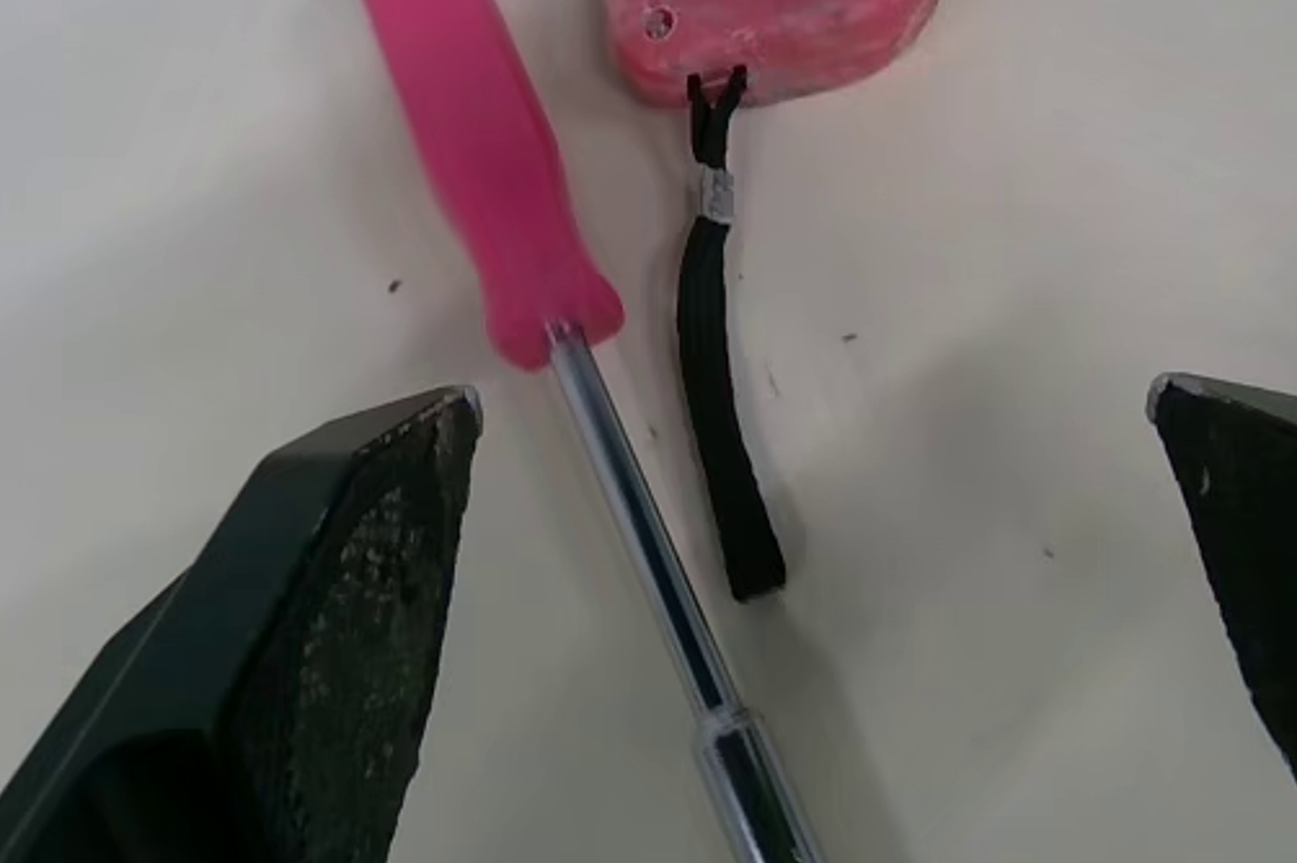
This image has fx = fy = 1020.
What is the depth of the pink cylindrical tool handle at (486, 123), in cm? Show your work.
Actual span ≈ 1.9 cm
Opposite edges: (418, 151), (538, 103)
Span in the image = √((538 - 418)² + (151 - 103)²) = 129 px
Depth = focal length · actual span / span in the image = 1020 · 1.9 / 129 = 15.0 cm
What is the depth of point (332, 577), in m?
0.067
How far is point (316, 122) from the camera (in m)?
0.165
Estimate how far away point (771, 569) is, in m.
0.123
